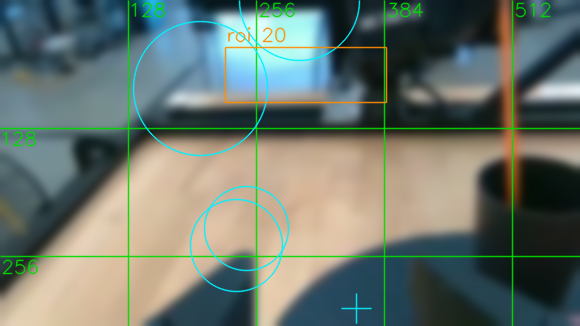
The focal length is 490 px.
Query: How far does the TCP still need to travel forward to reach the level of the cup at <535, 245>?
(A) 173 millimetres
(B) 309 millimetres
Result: A
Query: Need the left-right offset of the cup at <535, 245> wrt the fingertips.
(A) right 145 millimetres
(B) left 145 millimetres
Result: A
